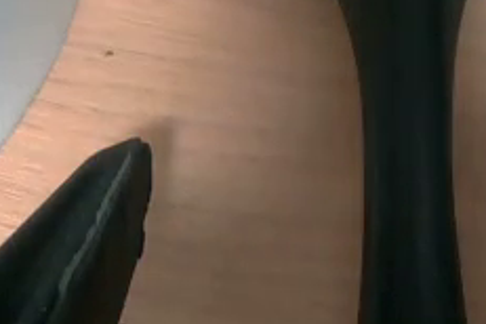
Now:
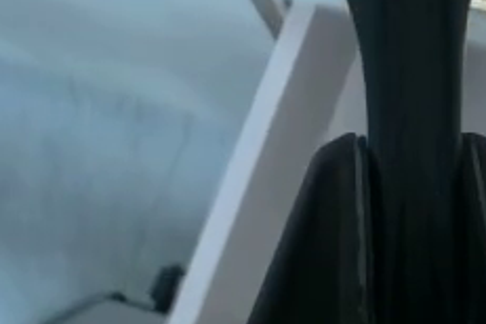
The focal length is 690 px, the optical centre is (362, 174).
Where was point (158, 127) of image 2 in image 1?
out of view
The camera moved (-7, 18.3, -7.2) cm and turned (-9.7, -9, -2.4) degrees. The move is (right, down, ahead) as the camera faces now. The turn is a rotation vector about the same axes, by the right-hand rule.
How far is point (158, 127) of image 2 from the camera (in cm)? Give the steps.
Match in image 1: out of view, so can't triangulate
Estimated depth ≈ 99.5 cm
